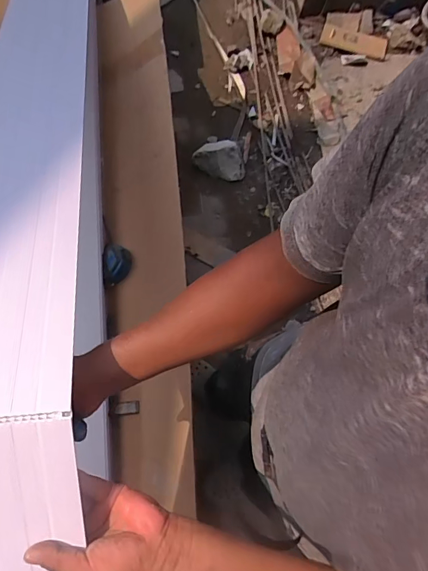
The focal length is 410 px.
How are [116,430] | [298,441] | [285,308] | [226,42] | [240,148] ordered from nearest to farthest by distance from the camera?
1. [298,441]
2. [285,308]
3. [116,430]
4. [240,148]
5. [226,42]

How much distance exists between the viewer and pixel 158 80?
1.235 m

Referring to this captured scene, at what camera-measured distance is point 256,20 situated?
2.048 meters

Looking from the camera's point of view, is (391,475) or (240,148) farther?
(240,148)

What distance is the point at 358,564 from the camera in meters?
0.350

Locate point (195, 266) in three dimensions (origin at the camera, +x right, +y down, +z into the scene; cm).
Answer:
(-8.1, -6.6, 156.2)

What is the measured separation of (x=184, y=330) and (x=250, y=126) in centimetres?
158.3

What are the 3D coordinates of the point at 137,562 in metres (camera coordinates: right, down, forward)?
(-0.071, 0.256, 0.364)

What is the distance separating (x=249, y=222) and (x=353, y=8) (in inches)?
44.15

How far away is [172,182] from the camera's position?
1270mm

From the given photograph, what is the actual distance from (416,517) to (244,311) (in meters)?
0.251

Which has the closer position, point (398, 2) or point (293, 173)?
point (293, 173)

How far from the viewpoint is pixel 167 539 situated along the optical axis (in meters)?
0.384

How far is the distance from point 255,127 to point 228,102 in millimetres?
175

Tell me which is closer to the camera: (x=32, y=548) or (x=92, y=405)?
(x=32, y=548)

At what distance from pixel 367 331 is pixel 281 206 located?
1.496 meters

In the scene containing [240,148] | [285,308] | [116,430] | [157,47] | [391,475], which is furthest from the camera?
[240,148]

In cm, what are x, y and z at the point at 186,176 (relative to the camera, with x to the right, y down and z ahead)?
(-12.7, -44.5, 174.5)

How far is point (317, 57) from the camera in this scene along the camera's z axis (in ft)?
6.360

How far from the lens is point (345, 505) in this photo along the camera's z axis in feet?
1.225

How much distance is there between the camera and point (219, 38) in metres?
2.003

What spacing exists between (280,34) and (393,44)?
0.492 meters

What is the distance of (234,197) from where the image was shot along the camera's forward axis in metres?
1.769
